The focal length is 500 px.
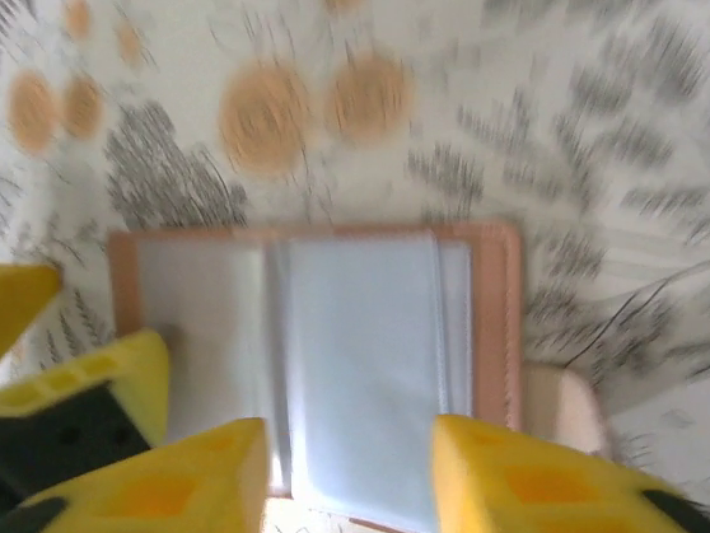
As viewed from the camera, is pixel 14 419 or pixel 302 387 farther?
pixel 302 387

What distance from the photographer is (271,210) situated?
18.1 cm

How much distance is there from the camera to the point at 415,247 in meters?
0.157

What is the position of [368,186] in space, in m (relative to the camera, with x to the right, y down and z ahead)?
(0.004, -0.026, 0.161)

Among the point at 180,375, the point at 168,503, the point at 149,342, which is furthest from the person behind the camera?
the point at 180,375

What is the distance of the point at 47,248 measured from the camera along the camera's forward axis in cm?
25.0

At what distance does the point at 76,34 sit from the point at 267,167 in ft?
0.406

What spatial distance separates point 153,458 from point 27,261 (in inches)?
9.38

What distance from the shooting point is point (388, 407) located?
0.555 feet

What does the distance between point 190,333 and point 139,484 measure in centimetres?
14.4

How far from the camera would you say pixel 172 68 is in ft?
0.635

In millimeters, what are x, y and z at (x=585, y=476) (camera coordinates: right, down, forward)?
(32, 29, 69)

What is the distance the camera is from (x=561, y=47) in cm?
13.0

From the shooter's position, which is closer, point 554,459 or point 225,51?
point 554,459

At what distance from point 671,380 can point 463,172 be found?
7.7cm

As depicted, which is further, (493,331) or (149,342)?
(149,342)

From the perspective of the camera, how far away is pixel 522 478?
7.3 cm

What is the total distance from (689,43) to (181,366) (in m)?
0.207

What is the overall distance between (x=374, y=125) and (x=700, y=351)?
4.28 inches

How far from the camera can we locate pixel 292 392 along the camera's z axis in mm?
188

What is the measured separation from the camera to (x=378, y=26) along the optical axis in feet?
0.499

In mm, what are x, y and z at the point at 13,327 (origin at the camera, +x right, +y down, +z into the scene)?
(-165, 30, 235)

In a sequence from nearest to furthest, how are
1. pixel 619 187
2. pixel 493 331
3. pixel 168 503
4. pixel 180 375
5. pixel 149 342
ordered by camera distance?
pixel 168 503, pixel 619 187, pixel 493 331, pixel 149 342, pixel 180 375
